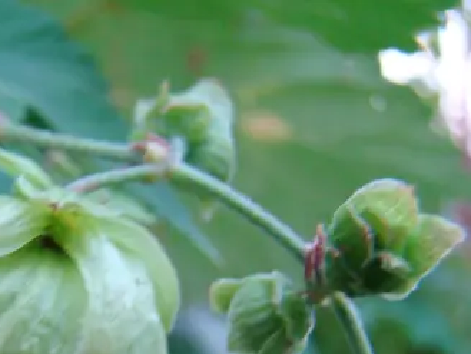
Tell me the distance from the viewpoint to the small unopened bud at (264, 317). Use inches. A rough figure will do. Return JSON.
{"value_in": 7}
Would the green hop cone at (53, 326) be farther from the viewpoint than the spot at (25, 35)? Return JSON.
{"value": false}
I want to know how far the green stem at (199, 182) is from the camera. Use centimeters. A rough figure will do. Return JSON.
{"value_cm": 18}
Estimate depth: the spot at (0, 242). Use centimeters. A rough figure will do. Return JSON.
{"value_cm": 17}
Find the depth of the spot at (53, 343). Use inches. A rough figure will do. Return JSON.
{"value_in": 6}
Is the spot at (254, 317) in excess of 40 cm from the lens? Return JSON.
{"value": false}
